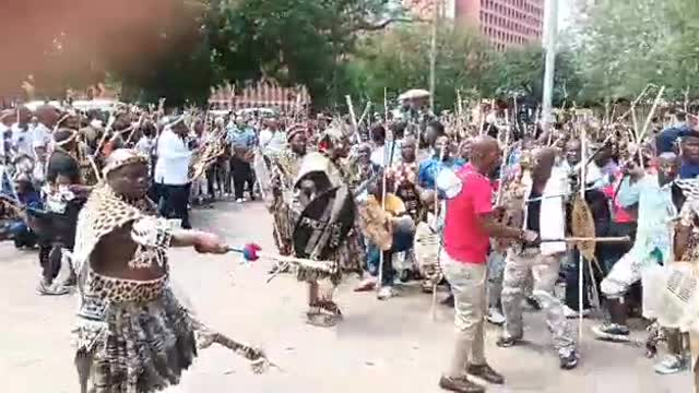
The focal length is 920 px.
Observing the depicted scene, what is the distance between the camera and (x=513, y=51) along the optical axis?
1487 inches

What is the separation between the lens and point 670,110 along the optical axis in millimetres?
14906

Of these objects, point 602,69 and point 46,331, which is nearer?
point 46,331

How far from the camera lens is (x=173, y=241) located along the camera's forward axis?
3975 millimetres

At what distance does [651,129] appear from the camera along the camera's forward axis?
34.7 feet

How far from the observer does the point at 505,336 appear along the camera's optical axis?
694cm

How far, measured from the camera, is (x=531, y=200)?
6.45 meters

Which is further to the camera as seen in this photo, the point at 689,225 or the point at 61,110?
the point at 61,110

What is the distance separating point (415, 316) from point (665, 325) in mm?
3154

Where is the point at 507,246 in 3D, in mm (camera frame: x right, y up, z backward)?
(1127, -355, -6559)

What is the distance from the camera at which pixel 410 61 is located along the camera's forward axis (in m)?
40.1

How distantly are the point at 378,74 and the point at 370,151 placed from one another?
31.3 metres

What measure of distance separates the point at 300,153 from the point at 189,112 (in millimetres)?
11234

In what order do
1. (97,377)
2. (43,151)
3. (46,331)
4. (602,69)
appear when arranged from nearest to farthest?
(97,377) → (46,331) → (43,151) → (602,69)

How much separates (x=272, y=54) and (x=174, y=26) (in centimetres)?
403

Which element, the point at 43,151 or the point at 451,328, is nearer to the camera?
the point at 451,328

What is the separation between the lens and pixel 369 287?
8.84 meters

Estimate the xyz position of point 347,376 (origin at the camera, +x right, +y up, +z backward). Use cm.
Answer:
(-1, -120, -616)

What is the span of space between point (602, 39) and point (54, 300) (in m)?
23.5

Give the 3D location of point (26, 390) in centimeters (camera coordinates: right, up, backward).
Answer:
(-205, -123, -583)

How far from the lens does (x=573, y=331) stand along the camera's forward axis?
664cm

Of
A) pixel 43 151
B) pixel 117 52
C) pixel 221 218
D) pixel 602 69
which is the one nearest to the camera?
pixel 43 151

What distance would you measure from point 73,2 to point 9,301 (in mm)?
13354
